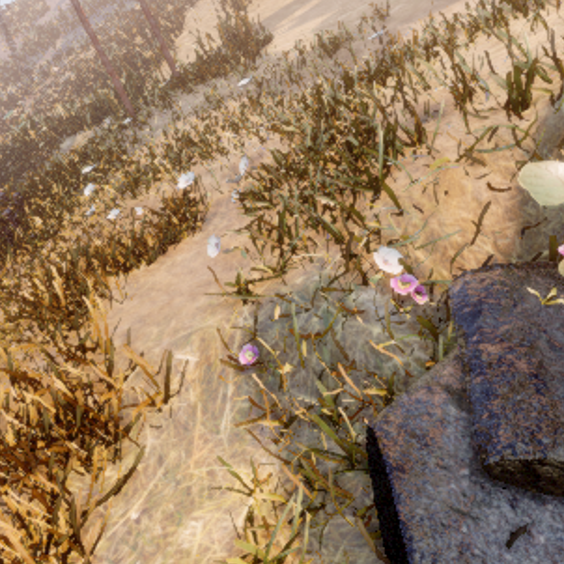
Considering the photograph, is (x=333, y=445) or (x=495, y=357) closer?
(x=495, y=357)

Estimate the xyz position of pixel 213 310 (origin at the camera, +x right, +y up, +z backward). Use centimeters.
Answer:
(-54, -23, -448)

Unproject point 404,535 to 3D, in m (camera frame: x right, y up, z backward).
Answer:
(0.40, -0.88, -2.11)

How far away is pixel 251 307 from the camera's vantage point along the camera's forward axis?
400 cm

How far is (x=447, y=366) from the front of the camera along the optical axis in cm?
283

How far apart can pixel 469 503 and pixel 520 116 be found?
94.3 inches

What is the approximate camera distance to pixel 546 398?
2.37 meters

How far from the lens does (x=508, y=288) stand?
9.39 ft

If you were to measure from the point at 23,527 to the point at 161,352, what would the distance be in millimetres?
1535

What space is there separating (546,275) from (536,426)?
36.8 inches

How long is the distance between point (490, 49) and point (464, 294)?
3.63 meters

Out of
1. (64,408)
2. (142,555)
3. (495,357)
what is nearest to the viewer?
(495,357)

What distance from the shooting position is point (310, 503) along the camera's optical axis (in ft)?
9.40

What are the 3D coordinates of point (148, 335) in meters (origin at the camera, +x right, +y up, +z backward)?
(-1.09, -0.44, -4.67)

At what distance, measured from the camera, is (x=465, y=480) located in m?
2.32

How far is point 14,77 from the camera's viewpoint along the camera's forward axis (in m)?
43.5

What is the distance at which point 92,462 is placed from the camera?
3.82 meters

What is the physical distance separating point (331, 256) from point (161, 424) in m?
1.58

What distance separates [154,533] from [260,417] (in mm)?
887

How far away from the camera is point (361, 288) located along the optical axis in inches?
146

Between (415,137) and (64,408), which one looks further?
(415,137)

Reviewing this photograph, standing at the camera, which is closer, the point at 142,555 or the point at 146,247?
the point at 142,555

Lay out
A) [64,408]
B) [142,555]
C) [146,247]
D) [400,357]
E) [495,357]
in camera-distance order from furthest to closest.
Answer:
[146,247] > [64,408] > [400,357] > [142,555] > [495,357]
